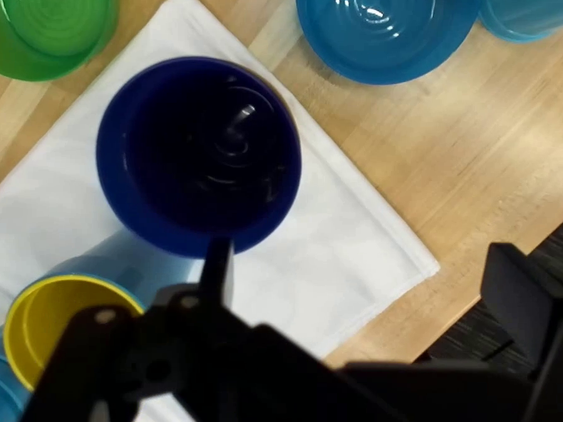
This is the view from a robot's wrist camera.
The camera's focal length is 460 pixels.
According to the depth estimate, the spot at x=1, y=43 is 33.7 centimetres from the camera.
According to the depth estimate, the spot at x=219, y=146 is 34.5 centimetres from the camera.
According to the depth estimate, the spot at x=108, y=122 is 19.5 centimetres from the camera.
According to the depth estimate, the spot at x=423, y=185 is 37.7 centimetres from the camera.
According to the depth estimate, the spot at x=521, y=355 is 150.2 centimetres from the camera.
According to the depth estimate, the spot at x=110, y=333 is 9.9 centimetres from the camera.
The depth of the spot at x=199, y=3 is 34.3 centimetres.
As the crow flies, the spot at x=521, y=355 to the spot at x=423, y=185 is 139.5 centimetres.
